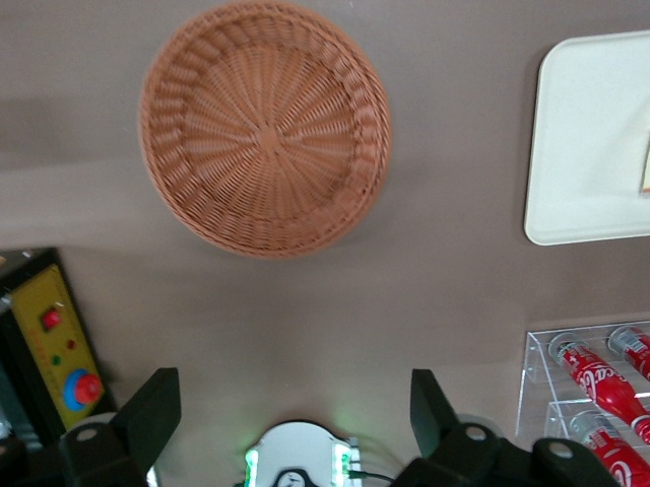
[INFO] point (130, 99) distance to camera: 489 millimeters
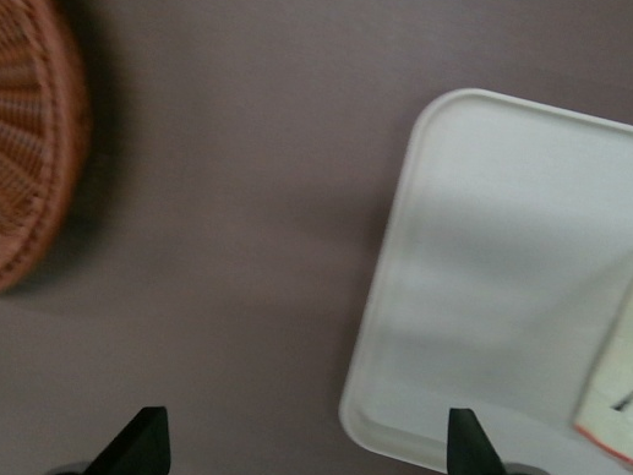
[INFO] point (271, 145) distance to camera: 323 millimeters
